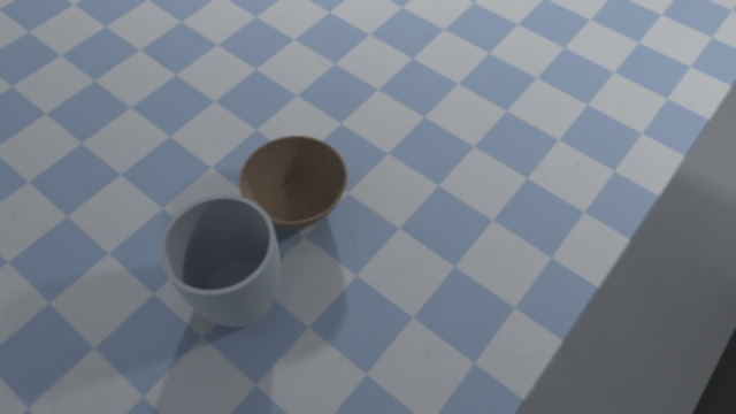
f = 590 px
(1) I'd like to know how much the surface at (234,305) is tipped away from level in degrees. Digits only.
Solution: 88
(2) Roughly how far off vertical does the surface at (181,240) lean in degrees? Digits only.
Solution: 2
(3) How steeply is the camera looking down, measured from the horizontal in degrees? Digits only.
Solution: 57
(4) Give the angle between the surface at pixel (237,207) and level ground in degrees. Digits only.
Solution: 89
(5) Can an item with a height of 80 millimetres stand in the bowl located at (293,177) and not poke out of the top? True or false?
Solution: False
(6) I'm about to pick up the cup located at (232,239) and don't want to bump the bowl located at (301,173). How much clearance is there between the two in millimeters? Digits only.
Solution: 9
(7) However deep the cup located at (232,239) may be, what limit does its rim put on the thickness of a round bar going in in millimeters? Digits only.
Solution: 70
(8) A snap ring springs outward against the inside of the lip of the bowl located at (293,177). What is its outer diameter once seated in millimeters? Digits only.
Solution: 82
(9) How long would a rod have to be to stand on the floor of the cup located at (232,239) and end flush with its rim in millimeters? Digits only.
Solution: 78
